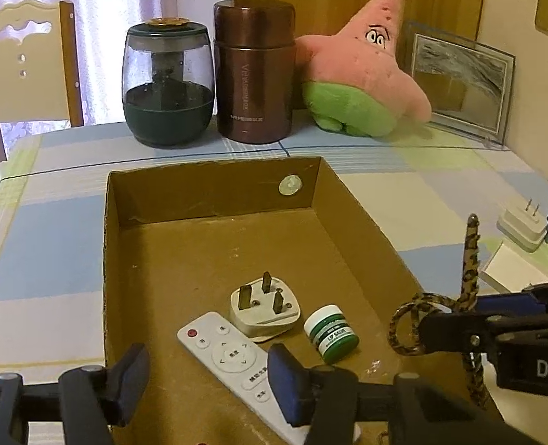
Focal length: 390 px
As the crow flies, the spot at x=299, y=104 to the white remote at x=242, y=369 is 44.8 cm.
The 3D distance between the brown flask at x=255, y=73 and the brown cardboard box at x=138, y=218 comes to 24.6 cm.
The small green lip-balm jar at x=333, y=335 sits 25.9 cm from the camera.
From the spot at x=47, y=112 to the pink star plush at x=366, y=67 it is 93.2 cm.
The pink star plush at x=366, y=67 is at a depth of 49.6 cm.
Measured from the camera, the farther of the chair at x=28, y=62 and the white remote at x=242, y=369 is the chair.
